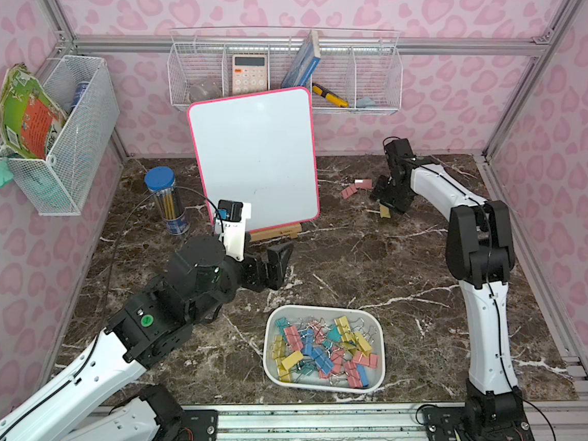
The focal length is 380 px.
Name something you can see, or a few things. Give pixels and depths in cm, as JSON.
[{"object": "blue binder clip", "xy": [321, 359], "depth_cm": 78.9}, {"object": "blue lid pencil tube", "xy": [161, 180], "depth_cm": 90.7}]
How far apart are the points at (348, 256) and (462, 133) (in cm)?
57.5
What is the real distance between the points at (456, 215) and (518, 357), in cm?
44.9
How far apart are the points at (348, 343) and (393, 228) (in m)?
0.356
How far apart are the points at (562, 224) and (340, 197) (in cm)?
56.3
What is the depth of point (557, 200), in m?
0.986
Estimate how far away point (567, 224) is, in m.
0.959
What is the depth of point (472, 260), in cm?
63.1
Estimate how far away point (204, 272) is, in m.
0.487
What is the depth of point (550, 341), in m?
0.858
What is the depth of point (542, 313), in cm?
89.9
